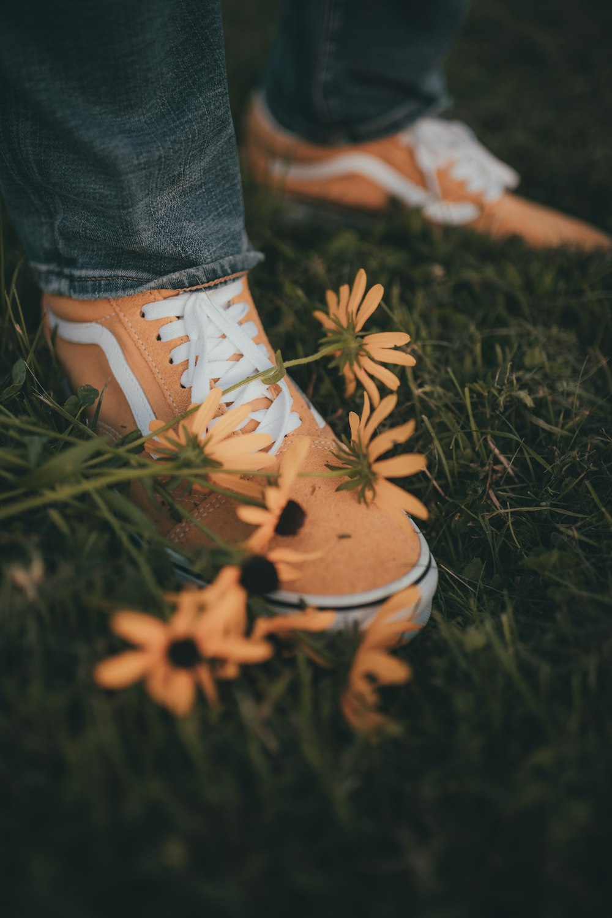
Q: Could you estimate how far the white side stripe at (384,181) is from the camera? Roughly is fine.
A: 547 mm
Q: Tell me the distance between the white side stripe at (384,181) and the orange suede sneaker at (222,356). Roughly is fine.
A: 280 mm
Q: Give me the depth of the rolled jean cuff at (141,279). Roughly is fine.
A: 345 mm
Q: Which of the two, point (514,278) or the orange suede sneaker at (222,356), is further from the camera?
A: point (514,278)
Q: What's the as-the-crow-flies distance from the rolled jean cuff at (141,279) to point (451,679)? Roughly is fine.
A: 234 mm
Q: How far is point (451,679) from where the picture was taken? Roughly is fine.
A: 286 mm
